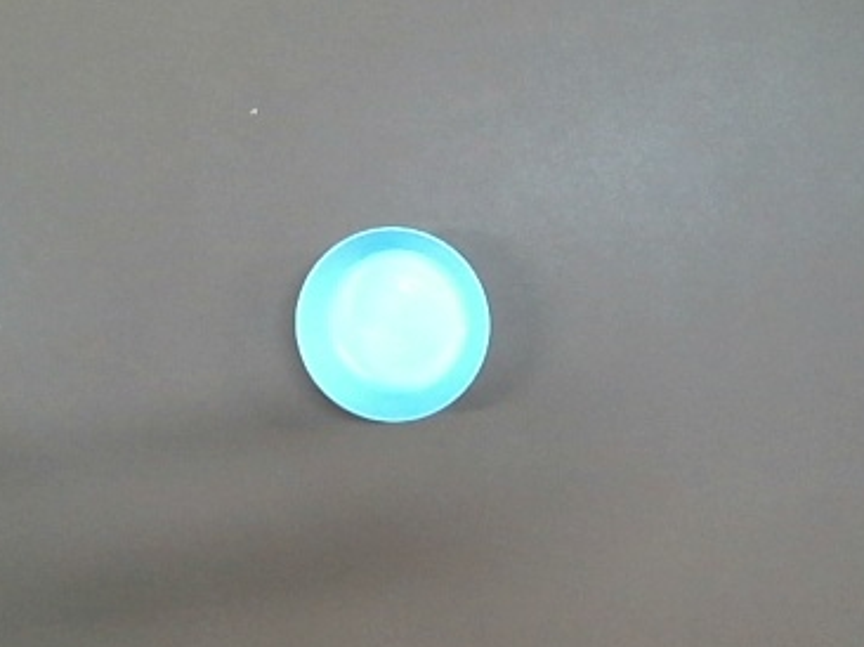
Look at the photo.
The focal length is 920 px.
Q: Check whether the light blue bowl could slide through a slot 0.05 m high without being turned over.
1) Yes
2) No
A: 1) Yes
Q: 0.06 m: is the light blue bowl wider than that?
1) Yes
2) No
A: 1) Yes
